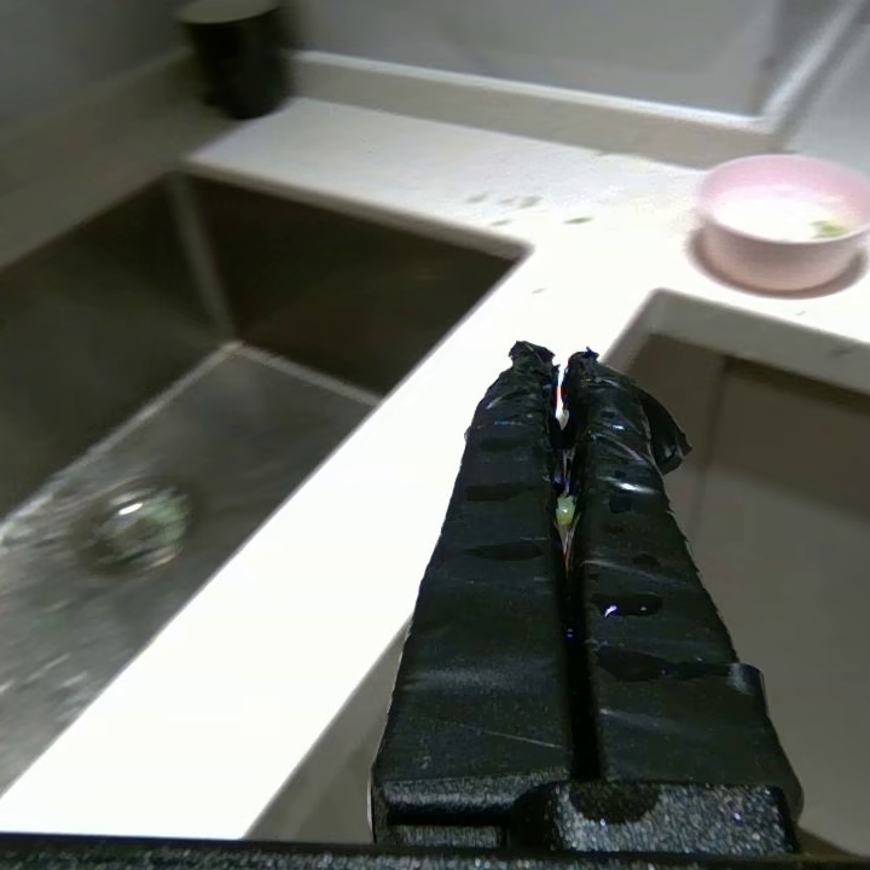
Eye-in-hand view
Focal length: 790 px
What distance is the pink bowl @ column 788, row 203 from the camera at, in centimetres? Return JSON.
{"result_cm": 58.1}

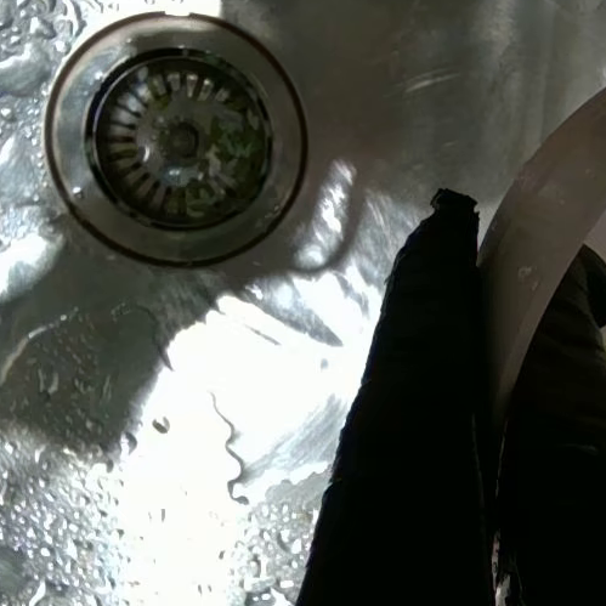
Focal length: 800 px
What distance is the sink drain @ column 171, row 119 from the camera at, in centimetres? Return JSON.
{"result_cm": 36.6}

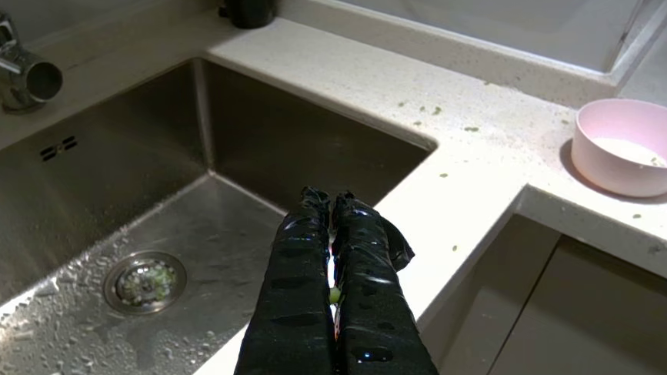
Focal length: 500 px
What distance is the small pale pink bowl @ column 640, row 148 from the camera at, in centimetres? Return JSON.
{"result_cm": 53.8}

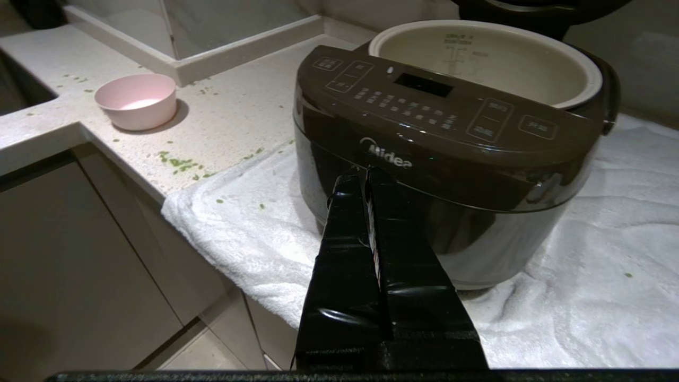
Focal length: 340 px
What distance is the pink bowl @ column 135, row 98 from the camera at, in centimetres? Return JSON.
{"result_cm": 59.7}

